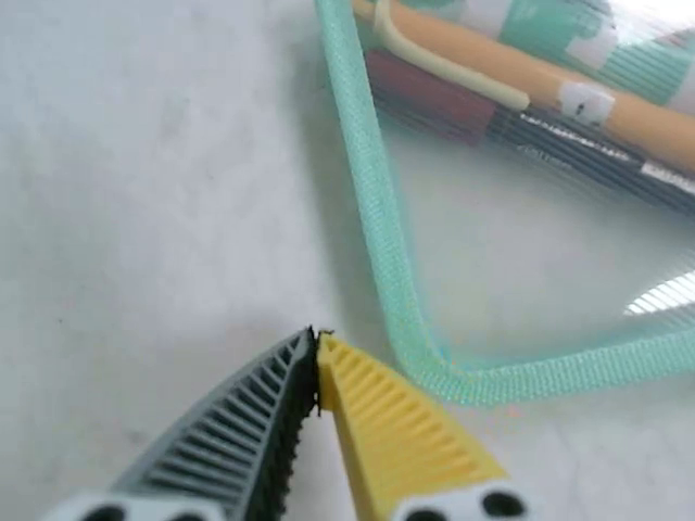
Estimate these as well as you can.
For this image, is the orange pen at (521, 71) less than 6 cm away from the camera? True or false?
False.
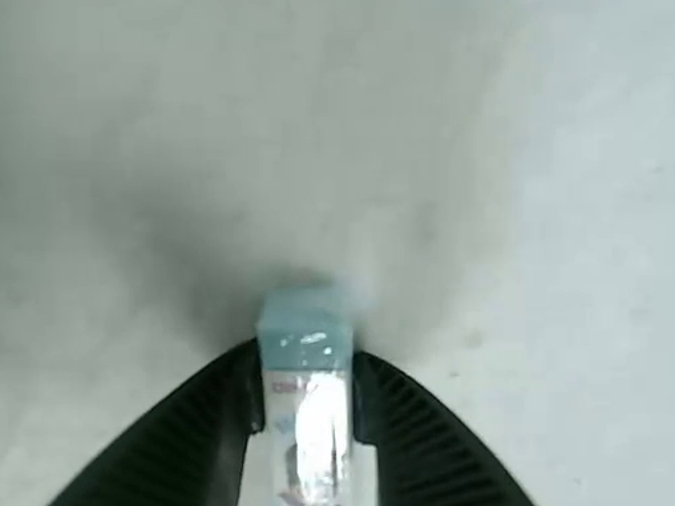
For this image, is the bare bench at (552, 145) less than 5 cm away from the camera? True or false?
False.
